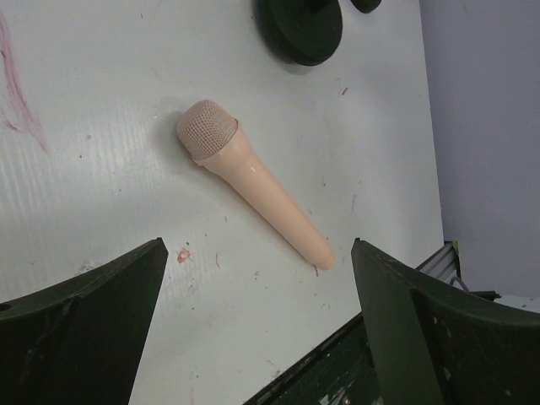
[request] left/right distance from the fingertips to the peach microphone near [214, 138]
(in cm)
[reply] Maybe 3.8 cm left.
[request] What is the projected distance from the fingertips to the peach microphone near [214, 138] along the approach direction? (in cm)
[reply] Approximately 12.1 cm.
